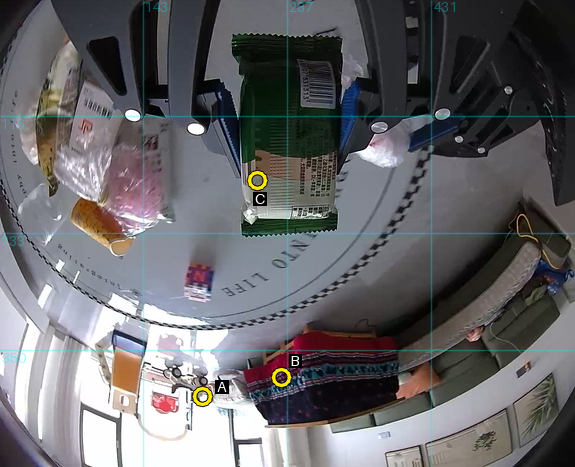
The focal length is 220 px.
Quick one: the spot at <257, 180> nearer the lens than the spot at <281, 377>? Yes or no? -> yes
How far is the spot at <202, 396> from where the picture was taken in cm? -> 199.3
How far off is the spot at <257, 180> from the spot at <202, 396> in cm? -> 308.2
